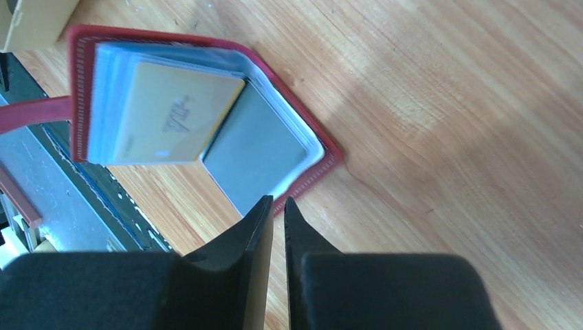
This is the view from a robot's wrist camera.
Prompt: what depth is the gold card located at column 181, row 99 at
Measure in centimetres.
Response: Approximately 15 centimetres

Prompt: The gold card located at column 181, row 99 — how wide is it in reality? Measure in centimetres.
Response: Approximately 5 centimetres

